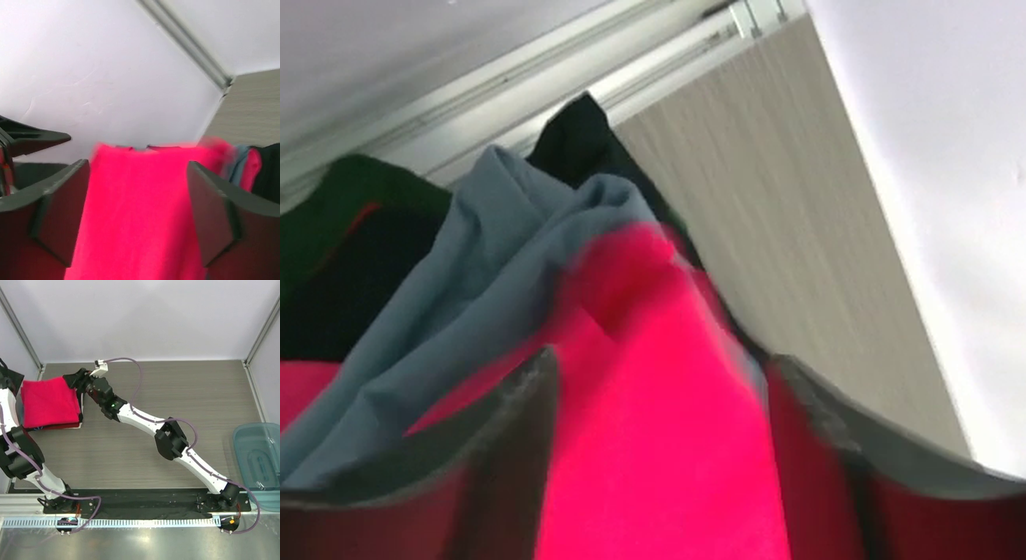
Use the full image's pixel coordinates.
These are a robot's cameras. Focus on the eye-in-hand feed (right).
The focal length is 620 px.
Question: How far away from the viewer does the slate blue-grey t-shirt @ (491, 261) sit? In inches, please. Digits only.
Answer: 8.5

Question: How far do I need to slide sideways to line up with the slate blue-grey t-shirt @ (491, 261)? In inches, please. Digits only. Positive means left.
Answer: 2.5

